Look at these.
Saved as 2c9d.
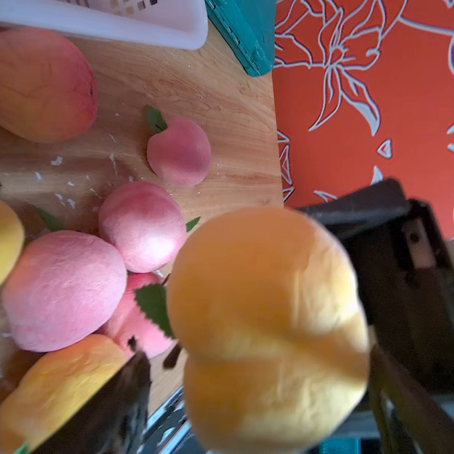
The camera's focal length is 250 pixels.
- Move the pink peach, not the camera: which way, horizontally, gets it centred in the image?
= right
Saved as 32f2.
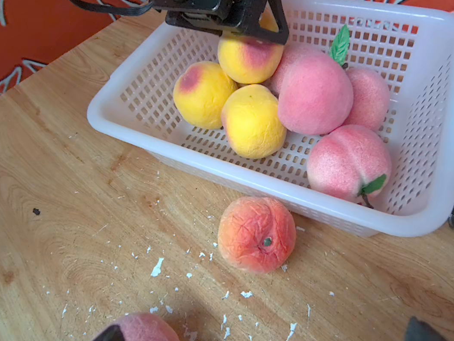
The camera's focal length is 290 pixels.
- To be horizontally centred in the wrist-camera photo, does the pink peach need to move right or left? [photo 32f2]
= left
